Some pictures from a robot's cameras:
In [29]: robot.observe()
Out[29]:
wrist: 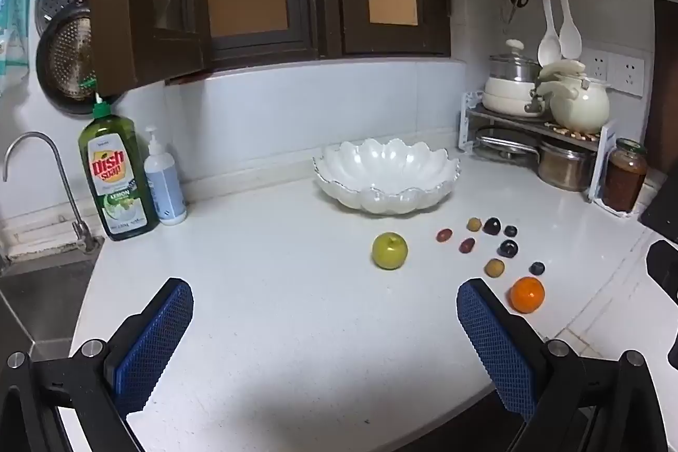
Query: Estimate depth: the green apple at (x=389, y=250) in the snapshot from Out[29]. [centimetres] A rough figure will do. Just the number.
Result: 40
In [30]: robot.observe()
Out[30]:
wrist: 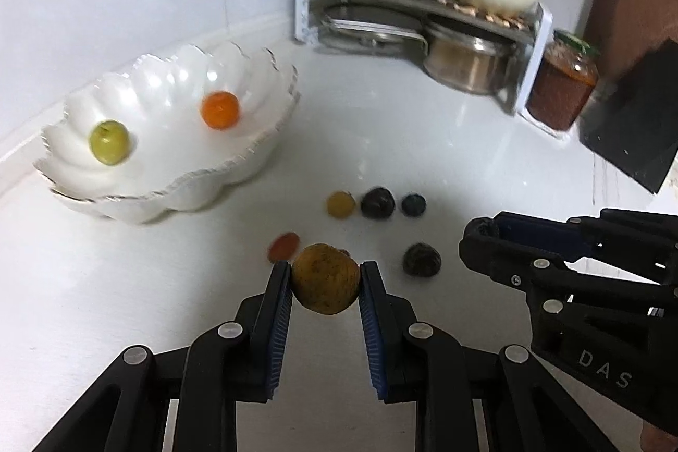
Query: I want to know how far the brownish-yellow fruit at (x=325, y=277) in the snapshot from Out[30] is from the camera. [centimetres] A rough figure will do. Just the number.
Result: 11
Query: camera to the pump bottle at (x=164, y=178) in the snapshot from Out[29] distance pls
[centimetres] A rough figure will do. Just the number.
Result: 52
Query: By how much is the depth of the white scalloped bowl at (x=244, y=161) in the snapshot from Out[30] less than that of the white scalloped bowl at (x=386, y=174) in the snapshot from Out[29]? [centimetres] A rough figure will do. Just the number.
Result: 46
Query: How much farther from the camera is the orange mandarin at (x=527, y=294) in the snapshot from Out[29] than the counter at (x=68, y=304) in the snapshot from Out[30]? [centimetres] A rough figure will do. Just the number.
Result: 11
